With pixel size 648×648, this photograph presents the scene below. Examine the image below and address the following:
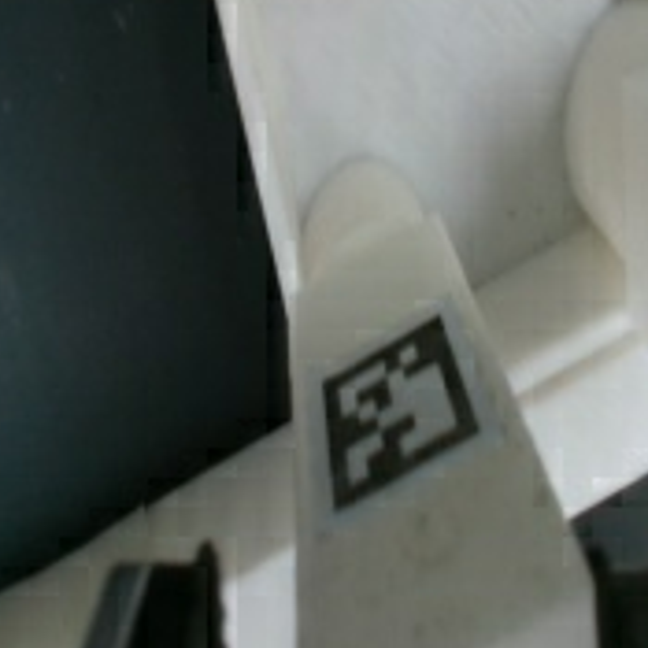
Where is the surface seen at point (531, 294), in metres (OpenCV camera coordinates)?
(0.051, -0.004, 0.141)

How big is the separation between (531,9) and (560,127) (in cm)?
1.9

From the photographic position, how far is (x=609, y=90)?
12.6cm

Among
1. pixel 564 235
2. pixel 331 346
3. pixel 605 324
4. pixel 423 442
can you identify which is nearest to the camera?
pixel 423 442

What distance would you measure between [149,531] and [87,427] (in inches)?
0.84

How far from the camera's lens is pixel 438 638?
64 millimetres

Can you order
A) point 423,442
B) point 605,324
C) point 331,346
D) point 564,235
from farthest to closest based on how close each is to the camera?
point 564,235, point 605,324, point 331,346, point 423,442

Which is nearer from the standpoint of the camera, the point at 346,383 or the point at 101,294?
the point at 346,383

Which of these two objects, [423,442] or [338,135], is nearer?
[423,442]

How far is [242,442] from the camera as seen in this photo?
0.513ft

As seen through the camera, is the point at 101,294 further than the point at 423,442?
Yes

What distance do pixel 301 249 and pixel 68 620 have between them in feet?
0.257

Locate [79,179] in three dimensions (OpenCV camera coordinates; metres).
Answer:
(-0.055, -0.019, 0.137)

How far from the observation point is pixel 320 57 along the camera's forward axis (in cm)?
13.3

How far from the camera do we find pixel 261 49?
12.4 cm

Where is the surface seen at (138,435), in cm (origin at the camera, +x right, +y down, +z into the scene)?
(-4.7, 1.6, 15.4)

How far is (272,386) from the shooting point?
153 millimetres

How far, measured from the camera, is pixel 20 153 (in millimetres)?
134

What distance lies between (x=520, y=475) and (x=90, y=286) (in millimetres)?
108

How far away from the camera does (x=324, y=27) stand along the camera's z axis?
0.131 meters

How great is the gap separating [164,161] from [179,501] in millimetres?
51

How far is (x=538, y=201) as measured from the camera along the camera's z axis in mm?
145
